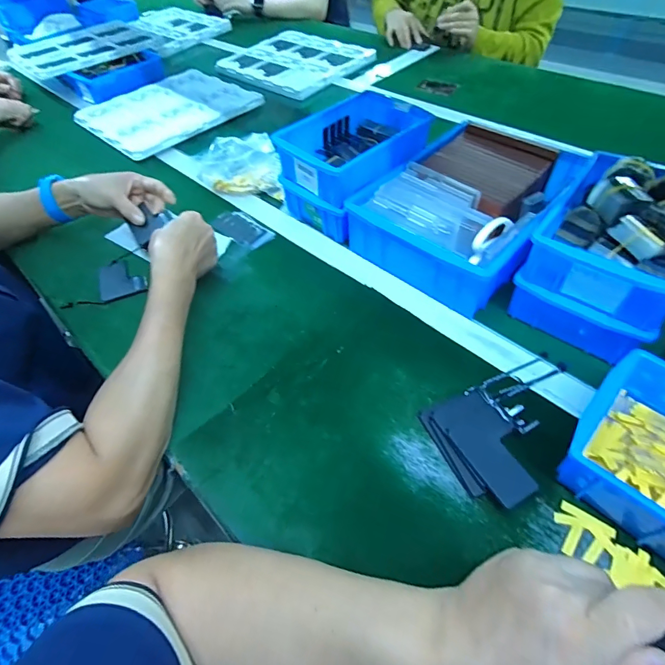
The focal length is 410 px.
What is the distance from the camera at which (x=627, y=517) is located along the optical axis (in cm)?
35.3

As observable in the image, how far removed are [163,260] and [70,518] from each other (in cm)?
24.9

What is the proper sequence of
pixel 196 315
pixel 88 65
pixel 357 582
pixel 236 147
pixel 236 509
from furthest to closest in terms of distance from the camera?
pixel 88 65
pixel 236 147
pixel 196 315
pixel 236 509
pixel 357 582

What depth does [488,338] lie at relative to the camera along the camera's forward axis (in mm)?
465

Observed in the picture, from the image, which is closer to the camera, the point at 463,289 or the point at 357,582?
the point at 357,582

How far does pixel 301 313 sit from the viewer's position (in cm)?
50.4

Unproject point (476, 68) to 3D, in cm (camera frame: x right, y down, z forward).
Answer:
(36.5, -67.3, 99.9)

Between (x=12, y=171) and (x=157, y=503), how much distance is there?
72.3 centimetres

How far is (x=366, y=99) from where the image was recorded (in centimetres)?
60.7

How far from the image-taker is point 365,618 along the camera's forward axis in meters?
0.258

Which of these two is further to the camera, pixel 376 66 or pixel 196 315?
pixel 376 66

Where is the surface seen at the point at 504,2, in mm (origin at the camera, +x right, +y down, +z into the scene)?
(447, -859, 1009)

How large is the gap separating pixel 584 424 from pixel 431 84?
34.85 inches

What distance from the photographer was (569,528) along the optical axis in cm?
35.5

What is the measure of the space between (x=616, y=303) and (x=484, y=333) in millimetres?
125

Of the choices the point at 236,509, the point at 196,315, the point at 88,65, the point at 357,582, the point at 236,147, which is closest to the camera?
the point at 357,582

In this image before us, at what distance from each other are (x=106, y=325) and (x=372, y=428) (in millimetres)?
364

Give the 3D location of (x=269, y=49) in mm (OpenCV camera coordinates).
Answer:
(-178, -796, 1075)

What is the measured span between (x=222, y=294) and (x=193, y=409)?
0.551 ft

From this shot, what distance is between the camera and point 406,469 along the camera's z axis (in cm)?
38.5

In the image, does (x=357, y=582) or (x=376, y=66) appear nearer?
(x=357, y=582)

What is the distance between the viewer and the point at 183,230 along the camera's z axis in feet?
1.488

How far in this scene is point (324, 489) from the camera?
1.230 ft
